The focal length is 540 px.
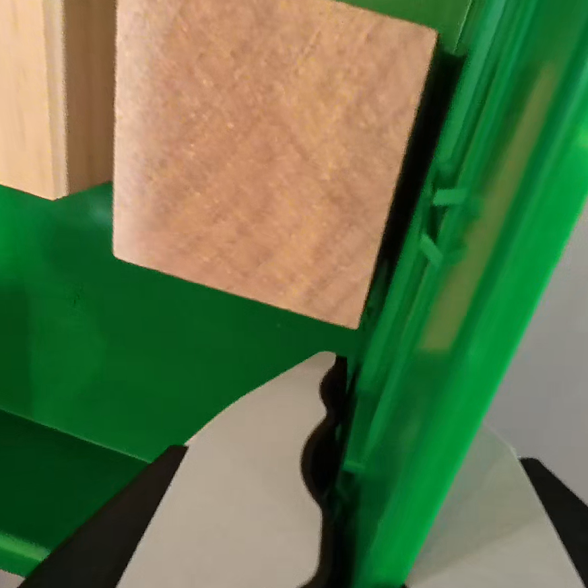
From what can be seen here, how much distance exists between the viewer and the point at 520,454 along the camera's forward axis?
176 mm

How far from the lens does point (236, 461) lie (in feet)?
0.301

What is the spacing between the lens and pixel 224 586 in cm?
6.7

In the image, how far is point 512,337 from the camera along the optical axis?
55 mm

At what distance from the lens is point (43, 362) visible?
0.197 m

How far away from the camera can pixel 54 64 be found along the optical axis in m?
0.119

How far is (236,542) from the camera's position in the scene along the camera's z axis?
0.074 metres

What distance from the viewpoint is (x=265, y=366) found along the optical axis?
0.569ft
